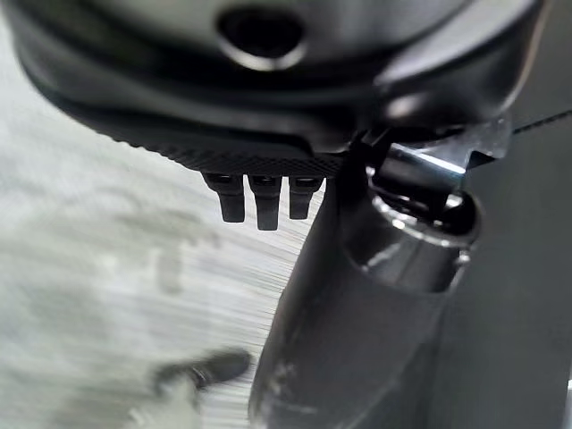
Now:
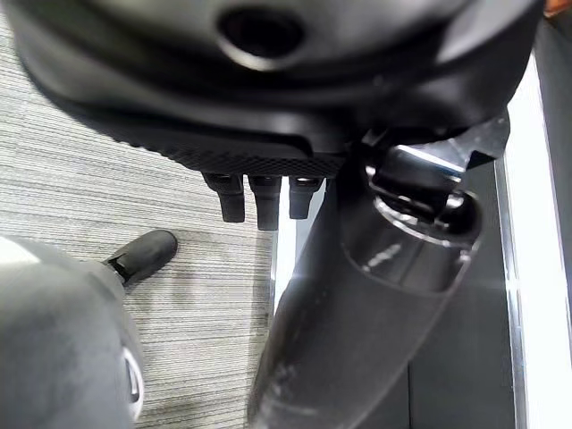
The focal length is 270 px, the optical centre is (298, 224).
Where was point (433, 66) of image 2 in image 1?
on the gripper
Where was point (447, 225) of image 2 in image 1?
on the gripper
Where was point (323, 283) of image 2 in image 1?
on the gripper
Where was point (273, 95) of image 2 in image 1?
on the gripper
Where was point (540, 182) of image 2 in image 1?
out of view
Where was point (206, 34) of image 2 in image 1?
on the gripper
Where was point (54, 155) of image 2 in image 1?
hidden
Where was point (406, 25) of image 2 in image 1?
on the gripper
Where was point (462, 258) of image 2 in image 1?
on the gripper
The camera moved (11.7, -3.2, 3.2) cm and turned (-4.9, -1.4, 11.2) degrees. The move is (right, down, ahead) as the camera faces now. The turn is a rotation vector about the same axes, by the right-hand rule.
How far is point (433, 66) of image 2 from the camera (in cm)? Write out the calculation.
Match in image 1: it moves with the camera, so can't triangulate
Estimated depth ≈ 4.4 cm
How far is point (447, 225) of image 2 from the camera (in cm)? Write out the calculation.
Match in image 1: it moves with the camera, so can't triangulate
Estimated depth ≈ 6.0 cm
